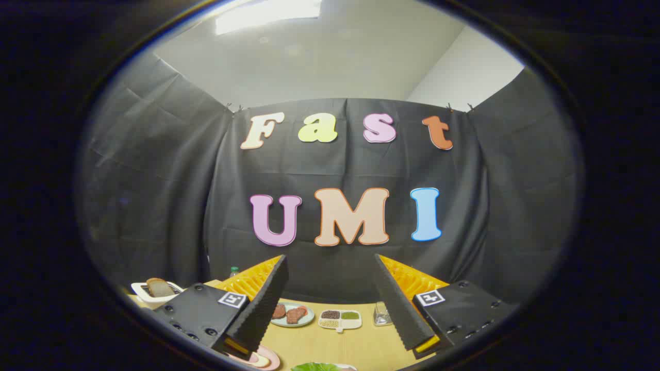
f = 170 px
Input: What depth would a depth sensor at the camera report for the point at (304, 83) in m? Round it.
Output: I'd say 1.85 m.
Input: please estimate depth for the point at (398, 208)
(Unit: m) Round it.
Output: Looks like 0.78 m.
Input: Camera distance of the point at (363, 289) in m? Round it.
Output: 0.70 m, roughly.
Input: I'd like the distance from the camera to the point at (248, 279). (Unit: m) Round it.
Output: 0.09 m or so.
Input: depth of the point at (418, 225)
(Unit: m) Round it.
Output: 0.74 m, roughly.
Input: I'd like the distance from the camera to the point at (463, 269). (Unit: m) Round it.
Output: It's about 0.62 m away.
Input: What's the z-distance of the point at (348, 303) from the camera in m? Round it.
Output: The point at (348, 303) sits about 0.69 m away.
